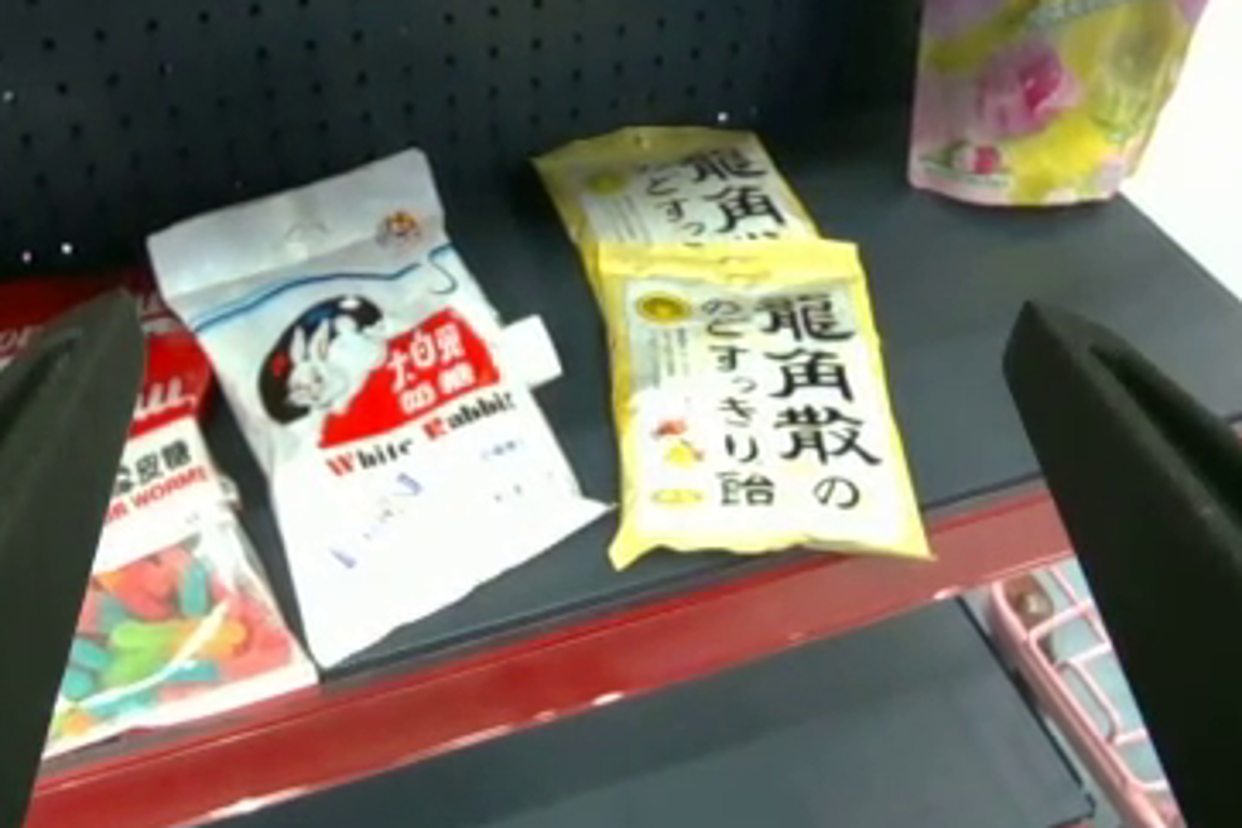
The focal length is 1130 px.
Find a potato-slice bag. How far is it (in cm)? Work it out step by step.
Pixel: (655, 183)
Opposite edges: (558, 205), (781, 174)
Size in the image = √((781 - 558)² + (205 - 174)²) = 225 px
Real size ≈ 12.6 cm
Distance from the camera = focal length × real size / size in the image = 1130 × 12.6 / 225 = 63.3 cm
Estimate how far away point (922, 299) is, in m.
0.59
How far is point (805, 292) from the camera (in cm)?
55.9
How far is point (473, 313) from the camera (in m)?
0.52
